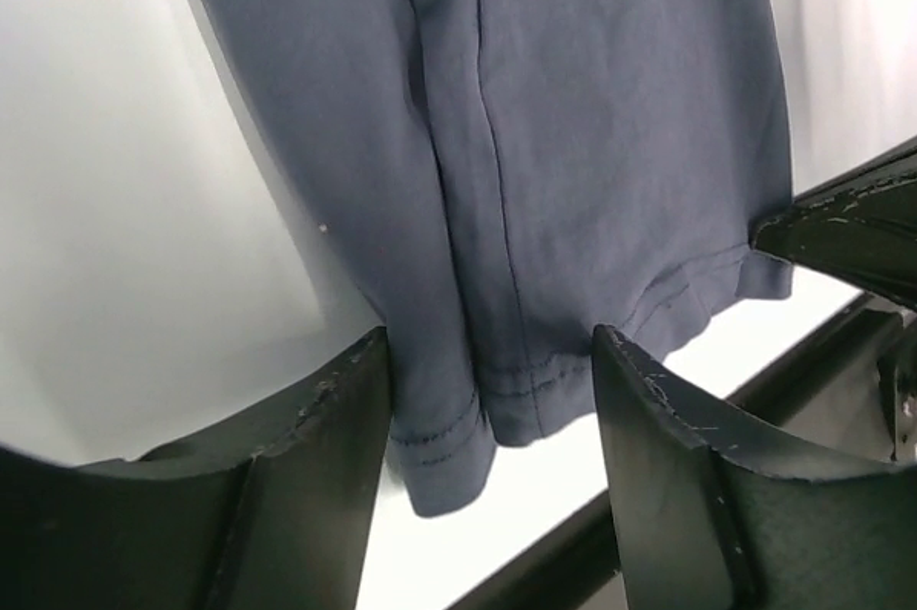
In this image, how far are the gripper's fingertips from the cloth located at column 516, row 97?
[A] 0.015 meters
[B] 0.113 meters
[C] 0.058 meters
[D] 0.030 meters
[C]
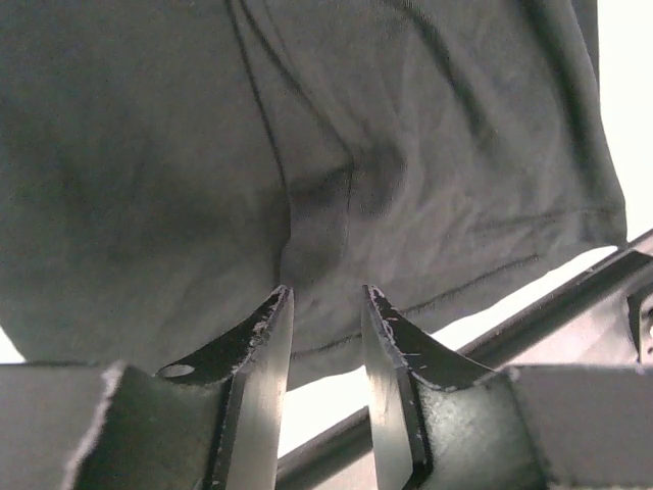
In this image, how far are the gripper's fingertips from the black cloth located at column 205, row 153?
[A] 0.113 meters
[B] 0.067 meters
[B]
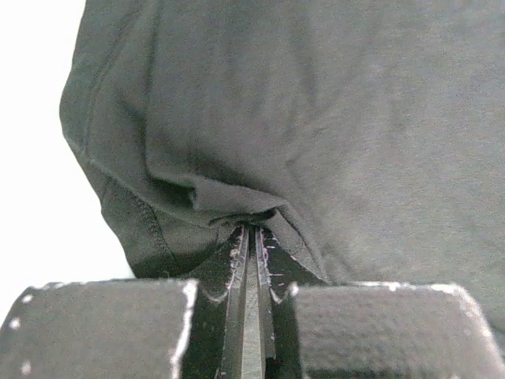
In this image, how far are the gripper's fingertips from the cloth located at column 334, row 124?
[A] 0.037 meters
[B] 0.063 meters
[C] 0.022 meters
[B]
